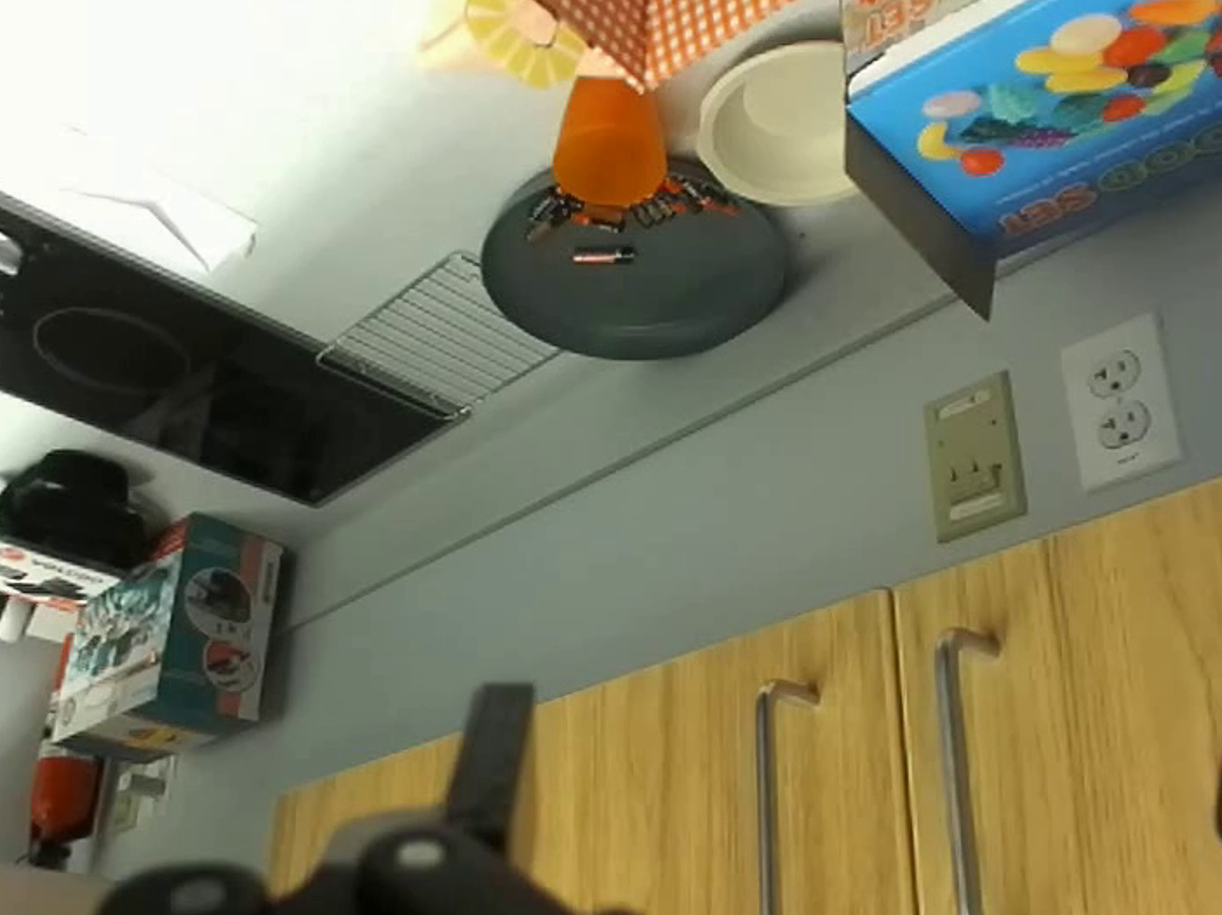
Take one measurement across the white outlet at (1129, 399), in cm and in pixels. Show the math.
Actual span ≈ 6.5 cm
Endpoints: (1070, 411), (1171, 392)
Span in the image = √((1171 − 1070)² + (411 − 392)²) = 103 px
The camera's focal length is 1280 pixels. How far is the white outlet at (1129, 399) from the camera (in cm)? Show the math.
Depth = focal length × actual span ÷ span in the image = 1280 × 6.5 ÷ 103 = 80.8 cm
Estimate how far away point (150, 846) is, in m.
1.70
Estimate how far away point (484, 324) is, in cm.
119.5
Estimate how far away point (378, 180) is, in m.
1.02
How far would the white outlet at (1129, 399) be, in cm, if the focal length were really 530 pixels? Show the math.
Depth = focal length × actual span ÷ span in the image = 530 × 6.5 ÷ 103 = 33.4 cm
